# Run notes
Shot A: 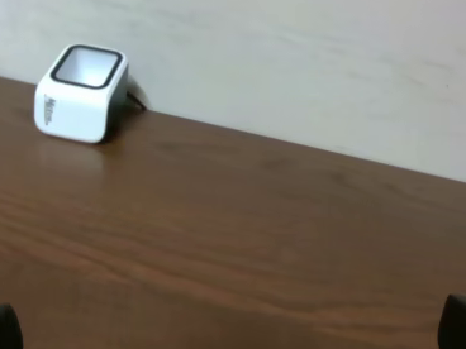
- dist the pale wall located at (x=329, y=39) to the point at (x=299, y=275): 0.34 m
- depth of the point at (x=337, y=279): 0.37 m
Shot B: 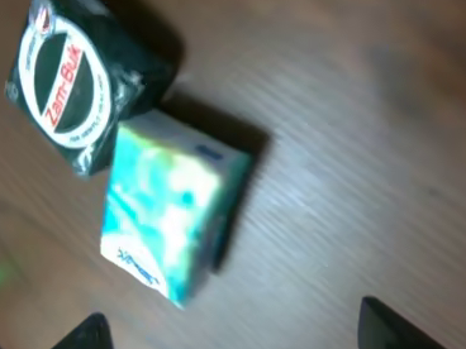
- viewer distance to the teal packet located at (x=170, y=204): 0.16 m
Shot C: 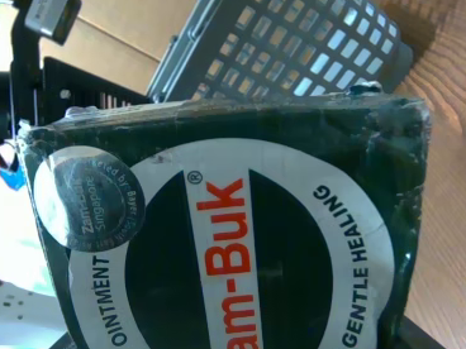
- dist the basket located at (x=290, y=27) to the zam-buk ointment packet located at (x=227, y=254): 0.49 m
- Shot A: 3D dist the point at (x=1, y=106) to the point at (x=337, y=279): 0.48 m
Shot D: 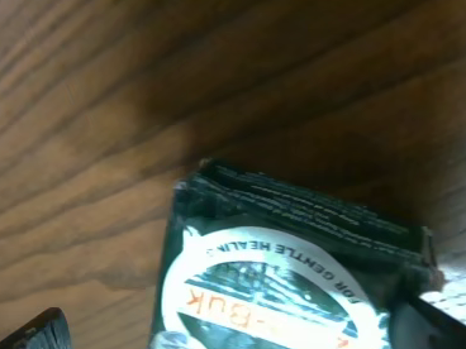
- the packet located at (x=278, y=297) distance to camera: 0.10 m
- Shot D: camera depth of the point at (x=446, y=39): 0.09 m
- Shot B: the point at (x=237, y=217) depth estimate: 0.19 m
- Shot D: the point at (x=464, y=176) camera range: 0.10 m
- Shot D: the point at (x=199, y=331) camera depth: 0.11 m
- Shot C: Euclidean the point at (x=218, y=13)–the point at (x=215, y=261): 0.48 m
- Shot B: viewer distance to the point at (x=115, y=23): 0.17 m
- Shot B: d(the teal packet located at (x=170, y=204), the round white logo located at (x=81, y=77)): 0.07 m
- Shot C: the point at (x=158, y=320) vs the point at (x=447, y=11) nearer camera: The point at (x=158, y=320)
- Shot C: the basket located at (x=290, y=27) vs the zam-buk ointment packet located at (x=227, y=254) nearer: The zam-buk ointment packet
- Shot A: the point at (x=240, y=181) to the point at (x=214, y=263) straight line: 0.15 m
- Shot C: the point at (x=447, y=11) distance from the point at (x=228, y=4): 0.29 m
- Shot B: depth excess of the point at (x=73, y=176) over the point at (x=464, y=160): 0.10 m
